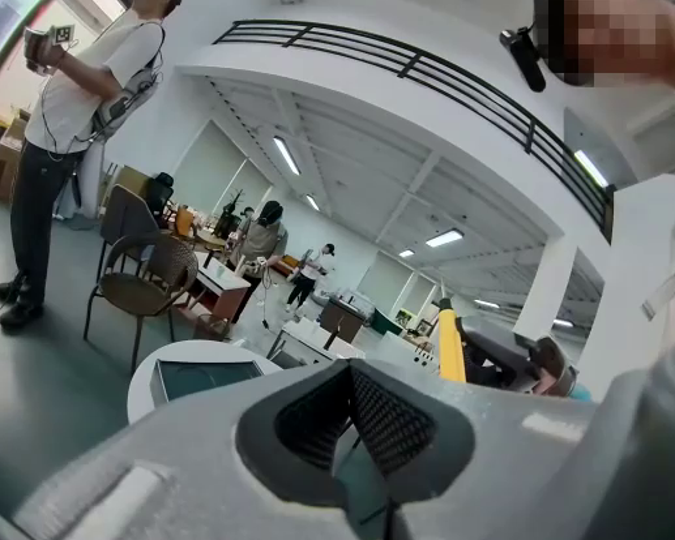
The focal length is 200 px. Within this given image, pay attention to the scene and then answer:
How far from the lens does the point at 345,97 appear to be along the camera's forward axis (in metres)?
1.420

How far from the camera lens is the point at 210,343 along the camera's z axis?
1.782 ft

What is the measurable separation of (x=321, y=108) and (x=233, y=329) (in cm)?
301.1

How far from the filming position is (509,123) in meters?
1.214

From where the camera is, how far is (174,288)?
41.08 inches

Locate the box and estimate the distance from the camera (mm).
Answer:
(205,378), 342 mm

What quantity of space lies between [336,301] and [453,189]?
262.9 cm

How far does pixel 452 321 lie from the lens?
0.567ft

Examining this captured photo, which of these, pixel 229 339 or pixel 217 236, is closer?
pixel 229 339

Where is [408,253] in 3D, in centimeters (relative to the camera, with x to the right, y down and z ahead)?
(177.8, -40.9, 477.8)

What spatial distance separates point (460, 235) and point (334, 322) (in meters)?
2.575

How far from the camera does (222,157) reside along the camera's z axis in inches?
154.04

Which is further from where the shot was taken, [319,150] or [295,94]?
[319,150]

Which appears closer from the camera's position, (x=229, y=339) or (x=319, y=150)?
(x=229, y=339)

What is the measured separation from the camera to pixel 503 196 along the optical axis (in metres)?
1.395

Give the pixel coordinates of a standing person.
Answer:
[69, 128]

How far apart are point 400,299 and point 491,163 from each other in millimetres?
4081

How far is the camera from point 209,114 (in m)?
2.839

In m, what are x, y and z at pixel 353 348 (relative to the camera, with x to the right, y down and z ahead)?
(0.133, 0.700, 1.677)
